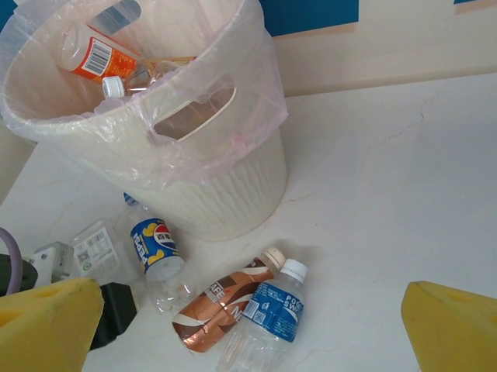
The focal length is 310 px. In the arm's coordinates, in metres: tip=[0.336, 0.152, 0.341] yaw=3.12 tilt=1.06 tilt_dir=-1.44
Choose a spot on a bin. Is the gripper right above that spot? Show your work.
Bin: pixel (234, 194)
Going straight down, the gripper lands at: (324, 359)
Offset right in the image ≈ -0.077 m
Offset up in the image ≈ 0.166 m
Image right, in the arm's axes = (cos(yaw), sin(yaw)) = (cos(3.12), sin(3.12)) = (-1.000, 0.022)
Image up, in the arm's axes = (-sin(yaw), cos(yaw)) = (-0.022, -1.000)
Move = offset right × image right + offset up × image up = -0.077 × (-1.000, 0.022) + 0.166 × (-0.022, -1.000) = (0.073, -0.168) m
New position = tip + move = (0.336, 0.152) + (0.073, -0.168) = (0.409, -0.016) m
Length of the move = √(0.073² + (-0.168)²) = 0.183 m
Lined up (within 0.02 m)? 0.183 ≥ 0.02, so no
